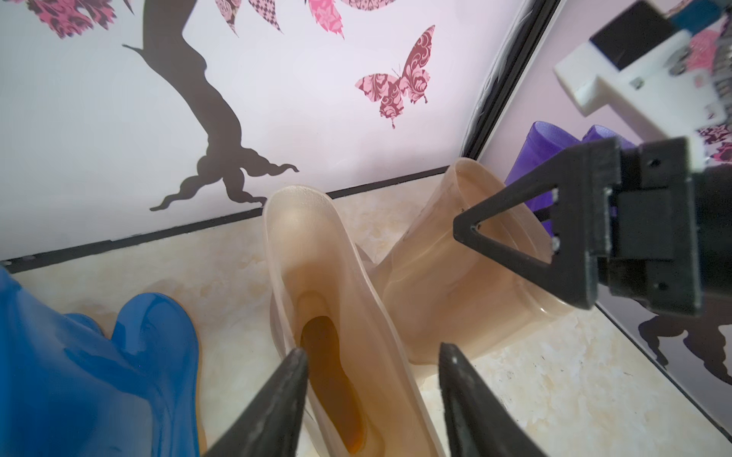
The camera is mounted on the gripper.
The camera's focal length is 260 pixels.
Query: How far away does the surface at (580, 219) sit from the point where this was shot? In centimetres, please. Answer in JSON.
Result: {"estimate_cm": 11.1}
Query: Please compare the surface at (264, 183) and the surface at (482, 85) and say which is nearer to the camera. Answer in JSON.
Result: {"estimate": "surface at (264, 183)"}
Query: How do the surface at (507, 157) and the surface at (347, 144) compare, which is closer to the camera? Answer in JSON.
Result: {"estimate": "surface at (347, 144)"}
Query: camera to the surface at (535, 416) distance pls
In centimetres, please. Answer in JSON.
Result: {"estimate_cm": 35.5}
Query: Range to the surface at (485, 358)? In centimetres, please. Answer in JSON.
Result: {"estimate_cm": 39.5}
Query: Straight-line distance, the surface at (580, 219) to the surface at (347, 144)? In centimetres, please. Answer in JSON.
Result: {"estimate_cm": 48.2}
